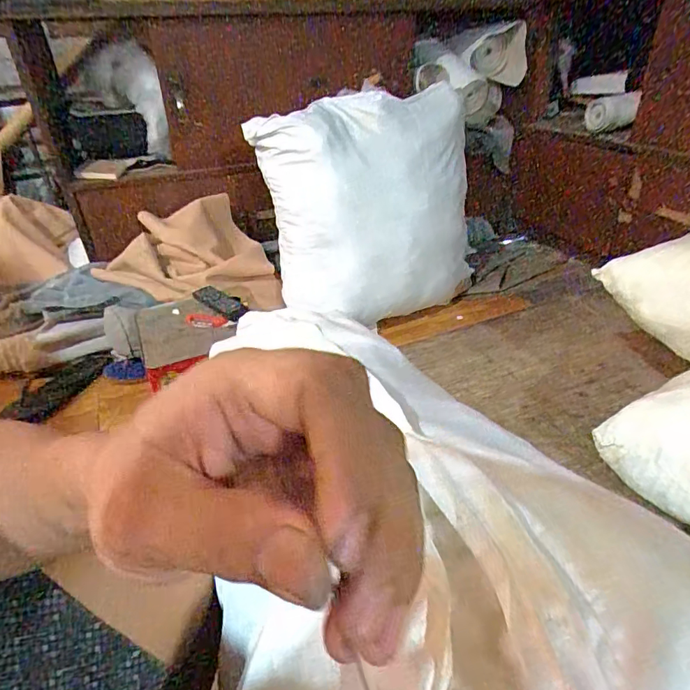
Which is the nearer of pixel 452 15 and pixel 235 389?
pixel 235 389

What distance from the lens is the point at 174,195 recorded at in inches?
58.22

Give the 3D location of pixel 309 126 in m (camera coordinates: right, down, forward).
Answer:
(-0.078, -0.472, 1.040)

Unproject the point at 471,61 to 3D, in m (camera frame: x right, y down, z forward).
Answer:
(0.364, -0.816, 1.382)

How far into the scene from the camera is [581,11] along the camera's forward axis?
129.1cm

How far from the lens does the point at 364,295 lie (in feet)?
4.000

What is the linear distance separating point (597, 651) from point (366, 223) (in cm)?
101.9

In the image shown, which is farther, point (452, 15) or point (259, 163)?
point (452, 15)

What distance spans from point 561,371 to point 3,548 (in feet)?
3.561

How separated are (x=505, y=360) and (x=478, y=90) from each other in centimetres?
84.1

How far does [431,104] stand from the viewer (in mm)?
1167

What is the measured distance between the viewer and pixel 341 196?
1.068 m

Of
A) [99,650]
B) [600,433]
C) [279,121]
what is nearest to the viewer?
[99,650]

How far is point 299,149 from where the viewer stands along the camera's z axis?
1043mm

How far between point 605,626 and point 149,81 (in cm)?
141.3

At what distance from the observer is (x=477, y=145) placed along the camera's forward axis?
1584 mm

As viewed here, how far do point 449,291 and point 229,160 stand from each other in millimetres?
685

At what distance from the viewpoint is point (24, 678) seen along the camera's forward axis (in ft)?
0.930

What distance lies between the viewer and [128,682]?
0.995 ft

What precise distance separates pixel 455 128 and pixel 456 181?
13.1 cm

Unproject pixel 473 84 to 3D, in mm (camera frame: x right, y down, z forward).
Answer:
(351, -713, 1317)

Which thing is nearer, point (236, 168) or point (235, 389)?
point (235, 389)

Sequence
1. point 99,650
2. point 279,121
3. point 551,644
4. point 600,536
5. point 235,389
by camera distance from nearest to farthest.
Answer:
point 235,389 < point 551,644 < point 600,536 < point 99,650 < point 279,121
